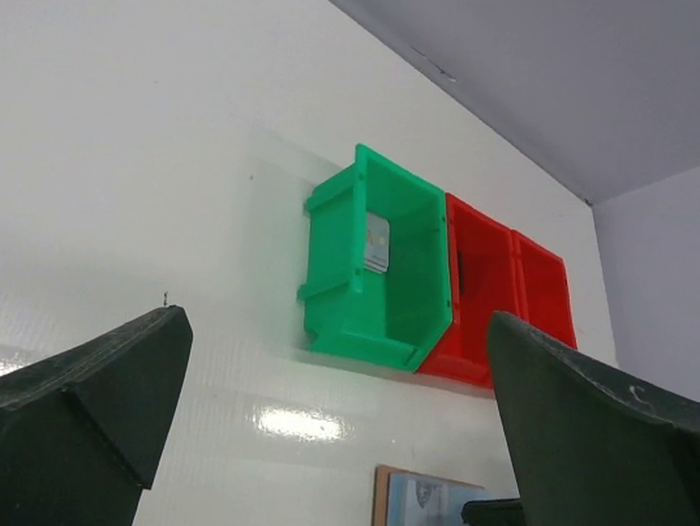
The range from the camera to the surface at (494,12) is 0.644 m.
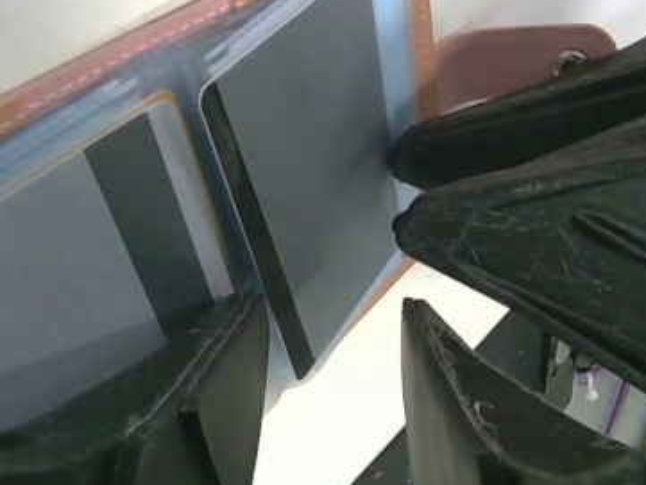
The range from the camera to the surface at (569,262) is 0.136 m.
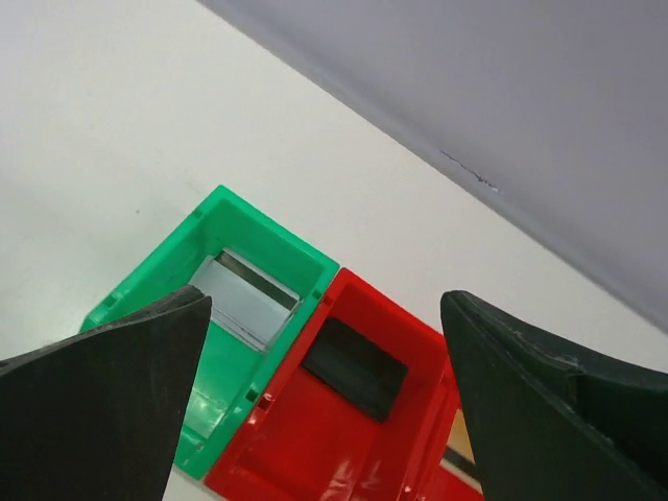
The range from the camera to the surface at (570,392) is 0.071 m.
